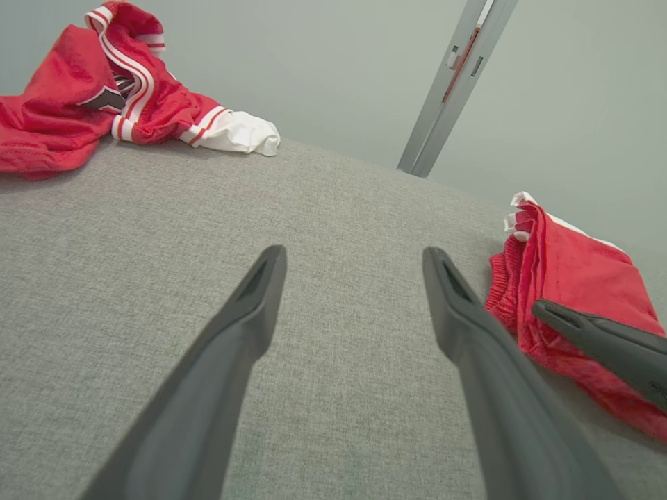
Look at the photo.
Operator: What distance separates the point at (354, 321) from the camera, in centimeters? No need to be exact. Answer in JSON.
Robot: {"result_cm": 22}
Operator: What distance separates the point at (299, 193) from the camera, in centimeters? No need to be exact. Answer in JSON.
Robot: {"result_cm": 32}
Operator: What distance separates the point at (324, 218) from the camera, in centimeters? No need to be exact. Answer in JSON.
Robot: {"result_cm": 30}
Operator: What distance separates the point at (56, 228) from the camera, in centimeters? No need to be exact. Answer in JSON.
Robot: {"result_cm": 22}
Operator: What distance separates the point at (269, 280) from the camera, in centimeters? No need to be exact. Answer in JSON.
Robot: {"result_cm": 9}
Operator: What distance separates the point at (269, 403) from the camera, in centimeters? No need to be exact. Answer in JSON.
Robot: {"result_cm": 18}
